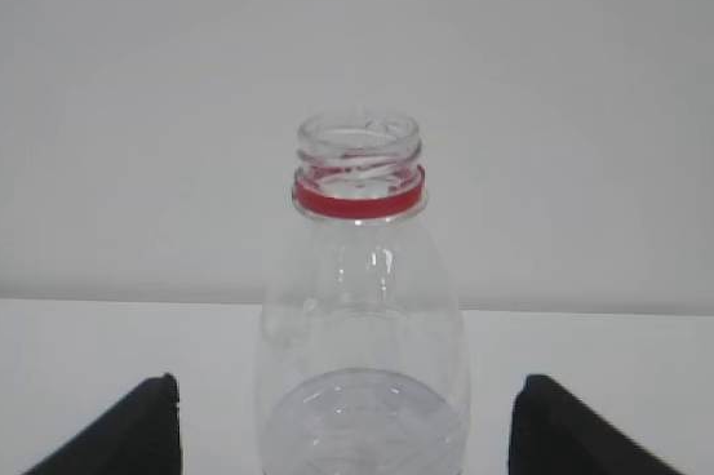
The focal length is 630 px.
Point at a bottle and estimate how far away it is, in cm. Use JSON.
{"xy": [340, 444], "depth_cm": 16.5}
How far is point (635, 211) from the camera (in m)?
0.435
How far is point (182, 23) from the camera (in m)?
0.389
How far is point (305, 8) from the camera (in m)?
0.380
